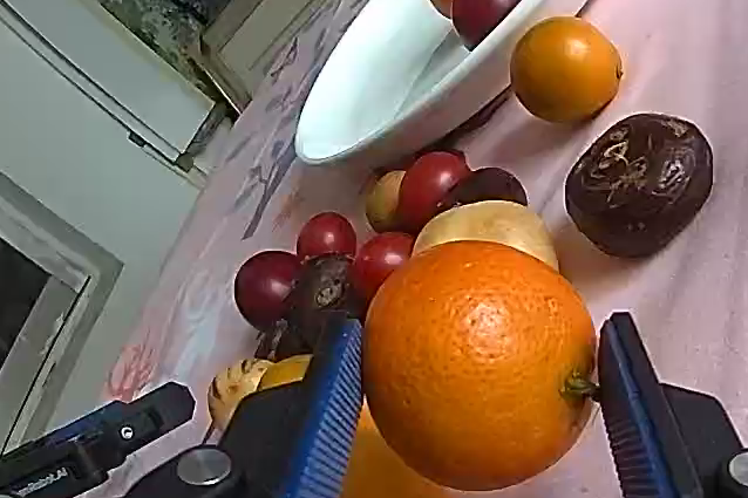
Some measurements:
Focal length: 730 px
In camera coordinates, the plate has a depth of 43 cm.
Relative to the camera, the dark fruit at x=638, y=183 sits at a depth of 18 cm.
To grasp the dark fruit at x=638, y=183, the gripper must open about 4 cm.
